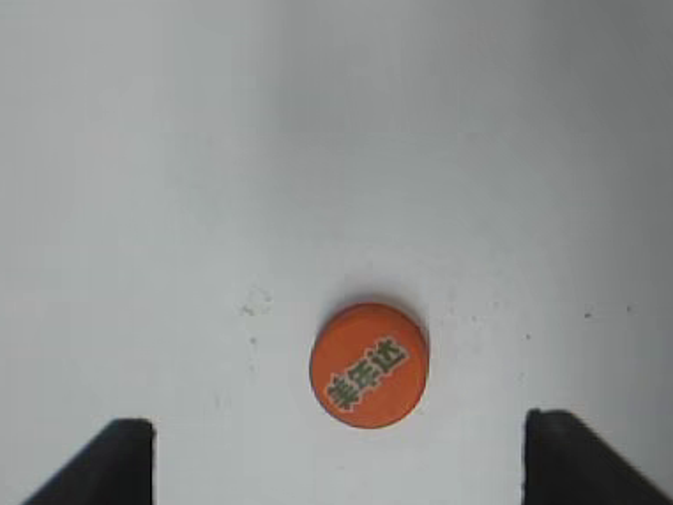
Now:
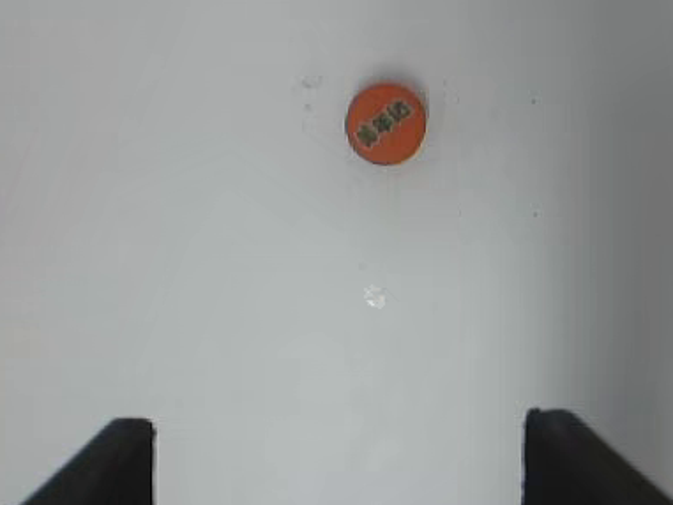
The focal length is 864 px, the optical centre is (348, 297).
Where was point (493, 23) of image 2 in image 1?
[516, 206]
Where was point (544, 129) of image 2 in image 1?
[610, 354]
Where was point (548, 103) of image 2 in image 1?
[612, 315]
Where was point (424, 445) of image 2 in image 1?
out of view
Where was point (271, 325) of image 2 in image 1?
out of view
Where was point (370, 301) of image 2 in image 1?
out of view
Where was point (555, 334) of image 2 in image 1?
out of view
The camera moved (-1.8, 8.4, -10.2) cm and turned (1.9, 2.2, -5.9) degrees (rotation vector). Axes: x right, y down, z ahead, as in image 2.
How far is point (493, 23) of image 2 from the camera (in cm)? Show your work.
In image 1: (516, 206)
Lens distortion: small
Without the rotation = (516, 206) rotated by (-1.9, -2.2, 5.9) degrees = (488, 251)
Shift in y = 251 - 23 = 228 px
Pixels from centre = 251 - 297 = -46 px
Depth = (focal length · move down - pixels from centre · move ahead) / shift = (864 · 8.4 - (-46) · (-10.2)) / 228 = (7257.6 - 469.2) / 228 = 6788.4 / 228 = 29.8 cm
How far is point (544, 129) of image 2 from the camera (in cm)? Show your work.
In image 1: (610, 354)
Lens distortion: small
Without the rotation = (610, 354) rotated by (-1.9, -2.2, 5.9) degrees = (566, 407)
Shift in y = 407 - 129 = 278 px
Pixels from centre = 407 - 297 = 110 px
Depth = (focal length · move down - pixels from centre · move ahead) / shift = (864 · 8.4 - 110 · (-10.2)) / 278 = (7257.6 - (-1122)) / 278 = 8379.6 / 278 = 30.1 cm
